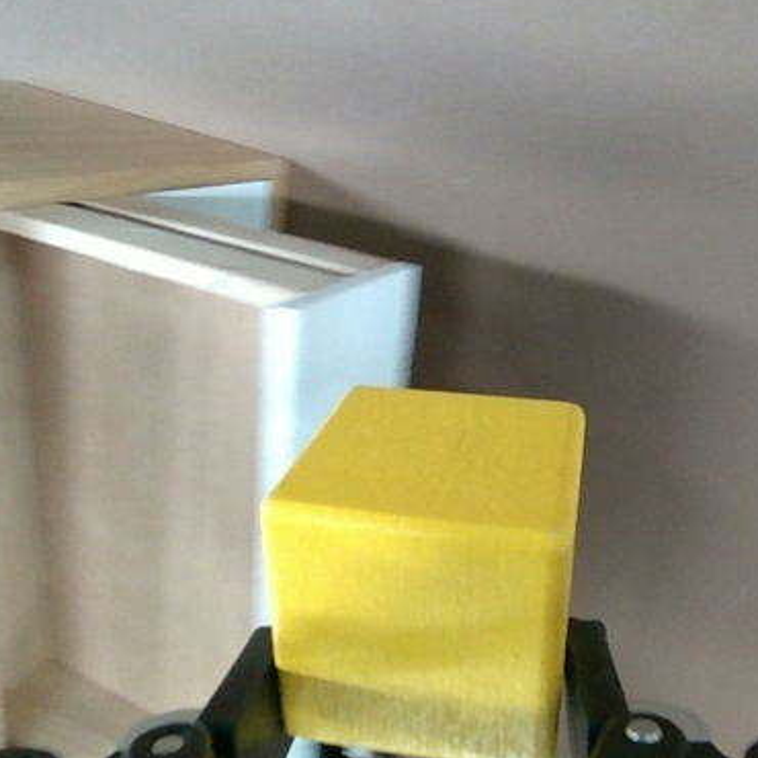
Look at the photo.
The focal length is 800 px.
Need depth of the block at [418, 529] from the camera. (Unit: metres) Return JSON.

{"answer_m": 0.13}

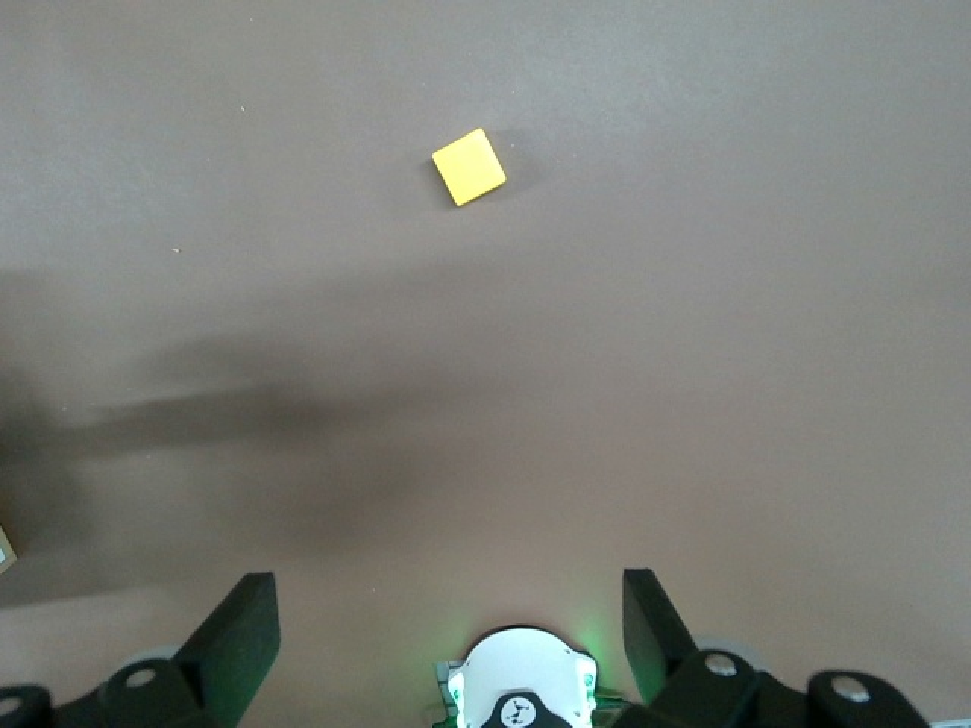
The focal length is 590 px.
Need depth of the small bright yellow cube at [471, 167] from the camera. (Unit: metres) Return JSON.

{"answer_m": 0.52}

